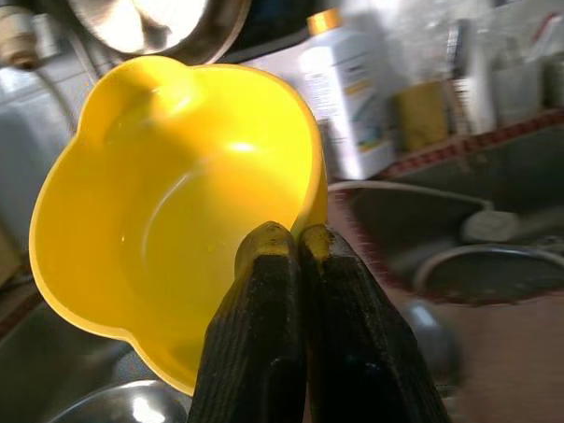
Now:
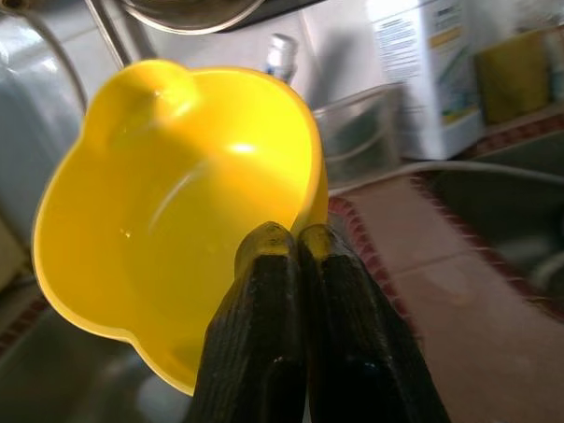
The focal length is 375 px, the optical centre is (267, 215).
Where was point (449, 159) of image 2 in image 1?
[367, 179]
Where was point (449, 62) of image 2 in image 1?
[361, 105]
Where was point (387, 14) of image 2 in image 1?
[313, 68]
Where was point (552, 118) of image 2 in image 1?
[447, 148]
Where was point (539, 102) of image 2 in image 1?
[440, 135]
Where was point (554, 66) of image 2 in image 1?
[450, 108]
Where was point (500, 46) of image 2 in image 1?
[408, 91]
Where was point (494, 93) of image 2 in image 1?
[405, 127]
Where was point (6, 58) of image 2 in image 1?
[9, 94]
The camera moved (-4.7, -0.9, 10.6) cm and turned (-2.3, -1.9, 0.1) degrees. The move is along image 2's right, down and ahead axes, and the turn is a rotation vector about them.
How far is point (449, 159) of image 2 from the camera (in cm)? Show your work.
Same point in image 1: (367, 179)
Lens distortion: small
With the camera's turn undone = (367, 179) rotated by (2.3, 1.9, -0.1) degrees = (381, 163)
Parallax in x = 381 - 449 = -68 px
Pixels from centre = 381 - 267 = 114 px
Depth = (focal length × move right - pixels from centre × move ahead) / parallax = (375 × (-4.7) - 114 × 10.6) / (-68) = (-1762.5 - 1208.4) / (-68) = -2970.9 / (-68) = 43.7 cm
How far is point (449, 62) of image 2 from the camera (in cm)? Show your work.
Same point in image 1: (361, 105)
Lens distortion: small
With the camera's turn undone = (361, 105) rotated by (2.3, 1.9, -0.1) degrees = (375, 87)
Parallax in x = 375 - 449 = -74 px
Pixels from centre = 375 - 267 = 108 px
Depth = (focal length × move right - pixels from centre × move ahead) / parallax = (375 × (-4.7) - 108 × 10.6) / (-74) = (-1762.5 - 1144.8) / (-74) = -2907.3 / (-74) = 39.3 cm
